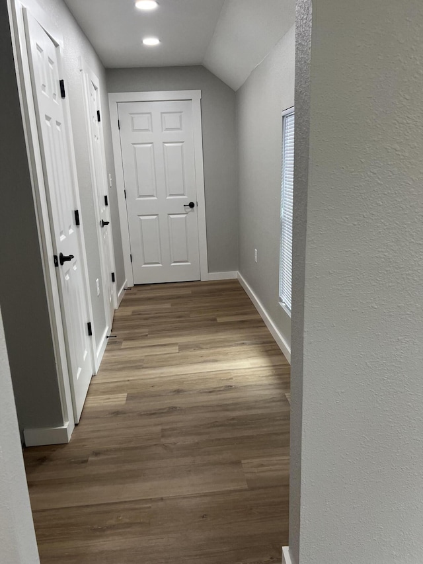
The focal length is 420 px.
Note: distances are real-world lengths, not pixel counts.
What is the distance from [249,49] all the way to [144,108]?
1.69 meters

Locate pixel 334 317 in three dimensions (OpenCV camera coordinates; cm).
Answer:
(32, 9, 110)

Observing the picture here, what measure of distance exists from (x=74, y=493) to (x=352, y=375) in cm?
140

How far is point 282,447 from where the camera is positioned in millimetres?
2109

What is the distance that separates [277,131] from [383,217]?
2177 mm

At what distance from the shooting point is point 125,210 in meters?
4.82

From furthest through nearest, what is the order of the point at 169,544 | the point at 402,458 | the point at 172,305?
the point at 172,305
the point at 169,544
the point at 402,458

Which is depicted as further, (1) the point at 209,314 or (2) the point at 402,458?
(1) the point at 209,314

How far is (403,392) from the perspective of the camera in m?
1.17

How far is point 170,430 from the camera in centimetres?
228

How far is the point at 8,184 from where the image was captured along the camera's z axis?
6.08ft

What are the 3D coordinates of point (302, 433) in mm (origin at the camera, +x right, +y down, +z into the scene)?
(252, 419, 1175)

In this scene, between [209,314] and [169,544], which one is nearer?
[169,544]

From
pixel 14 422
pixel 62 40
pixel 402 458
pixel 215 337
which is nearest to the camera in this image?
pixel 14 422

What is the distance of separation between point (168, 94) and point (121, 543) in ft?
13.9

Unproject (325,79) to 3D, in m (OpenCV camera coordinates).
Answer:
(0.26, -0.46, 0.96)

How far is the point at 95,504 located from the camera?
70.8 inches

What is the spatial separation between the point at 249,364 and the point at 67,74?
221cm

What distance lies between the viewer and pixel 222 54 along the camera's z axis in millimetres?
3789

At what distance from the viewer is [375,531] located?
1.27 metres

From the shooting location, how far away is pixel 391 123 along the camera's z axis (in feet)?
3.26

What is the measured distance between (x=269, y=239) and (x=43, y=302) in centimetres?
197

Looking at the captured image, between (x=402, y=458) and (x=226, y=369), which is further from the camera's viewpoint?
(x=226, y=369)
